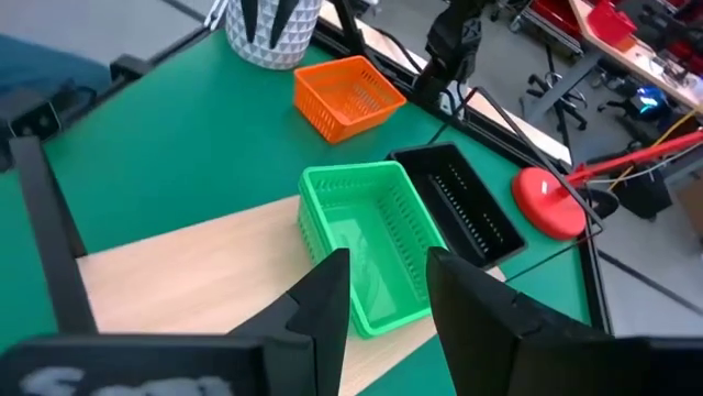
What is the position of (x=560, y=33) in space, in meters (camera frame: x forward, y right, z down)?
(3.982, 2.343, -1.881)

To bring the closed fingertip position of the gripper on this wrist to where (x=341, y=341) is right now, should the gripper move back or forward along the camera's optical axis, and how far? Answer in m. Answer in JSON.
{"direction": "back", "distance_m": 0.025}

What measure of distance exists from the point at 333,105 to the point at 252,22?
0.249 meters

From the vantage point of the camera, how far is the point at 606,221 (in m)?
2.409

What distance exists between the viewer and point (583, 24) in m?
2.081

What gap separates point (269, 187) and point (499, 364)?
384 millimetres

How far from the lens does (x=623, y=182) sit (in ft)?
8.502

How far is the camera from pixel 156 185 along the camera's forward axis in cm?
36.8

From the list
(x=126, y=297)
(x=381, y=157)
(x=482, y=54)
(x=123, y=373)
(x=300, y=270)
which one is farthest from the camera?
(x=482, y=54)

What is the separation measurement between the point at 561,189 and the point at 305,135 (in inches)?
18.50

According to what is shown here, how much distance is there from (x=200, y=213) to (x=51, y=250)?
21.4cm

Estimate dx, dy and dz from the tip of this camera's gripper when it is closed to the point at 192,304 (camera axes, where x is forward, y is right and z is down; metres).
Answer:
(0.178, -0.141, 0.066)

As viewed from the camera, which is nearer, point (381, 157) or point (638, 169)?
point (381, 157)

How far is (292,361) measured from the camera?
0.142ft

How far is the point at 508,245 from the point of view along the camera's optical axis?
40.2cm

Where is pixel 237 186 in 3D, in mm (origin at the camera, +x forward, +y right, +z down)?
(407, -133, -15)

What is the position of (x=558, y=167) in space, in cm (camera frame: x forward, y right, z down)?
(71.9, 41.7, -6.6)

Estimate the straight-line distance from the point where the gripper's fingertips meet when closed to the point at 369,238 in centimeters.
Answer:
28.1

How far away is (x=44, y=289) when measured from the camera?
0.280 m

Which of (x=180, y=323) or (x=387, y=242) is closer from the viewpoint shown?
(x=180, y=323)

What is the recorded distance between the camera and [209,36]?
538 mm

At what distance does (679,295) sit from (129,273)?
3.045 meters

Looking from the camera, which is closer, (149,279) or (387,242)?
(149,279)

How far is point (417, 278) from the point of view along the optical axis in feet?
1.210

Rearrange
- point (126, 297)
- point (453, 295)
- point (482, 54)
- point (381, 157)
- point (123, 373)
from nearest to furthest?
1. point (123, 373)
2. point (453, 295)
3. point (126, 297)
4. point (381, 157)
5. point (482, 54)

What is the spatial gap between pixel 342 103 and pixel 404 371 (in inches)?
15.59

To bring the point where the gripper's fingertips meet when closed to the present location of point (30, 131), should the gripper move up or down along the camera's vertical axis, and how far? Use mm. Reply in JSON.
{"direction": "up", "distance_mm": 82}
